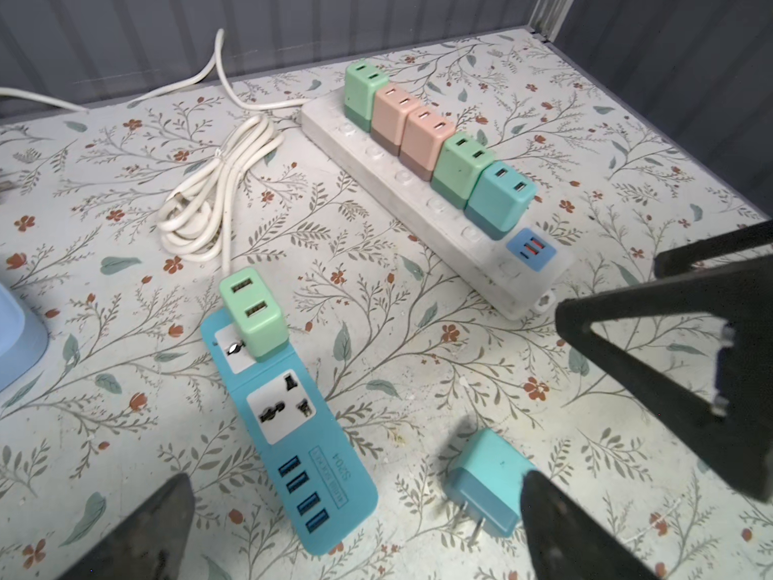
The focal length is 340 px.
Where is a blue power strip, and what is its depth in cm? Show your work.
Location: (317, 470)
Edges: (254, 441), (326, 404)
Size in pixels = sqrt((326 - 254)**2 + (441 - 404)**2) = 81 px
True size ~ 4.8 cm
Depth = focal length * true size / size in pixels = 340 * 4.8 / 81 = 20.1 cm
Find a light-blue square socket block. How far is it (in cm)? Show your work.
Location: (485, 481)
Edges: (468, 515), (518, 451)
Size in pixels = sqrt((518 - 468)**2 + (515 - 451)**2) = 81 px
True size ~ 4.9 cm
Depth = focal length * true size / size in pixels = 340 * 4.9 / 81 = 20.6 cm
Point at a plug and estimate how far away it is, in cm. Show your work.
Location: (253, 308)
Edges: (234, 273), (275, 352)
Size in pixels = sqrt((275 - 234)**2 + (352 - 273)**2) = 89 px
True size ~ 5.2 cm
Depth = focal length * true size / size in pixels = 340 * 5.2 / 89 = 19.9 cm
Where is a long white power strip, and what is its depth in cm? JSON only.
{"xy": [512, 279], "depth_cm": 27.8}
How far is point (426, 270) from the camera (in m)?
0.314
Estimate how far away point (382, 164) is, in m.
0.333
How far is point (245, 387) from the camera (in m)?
0.220
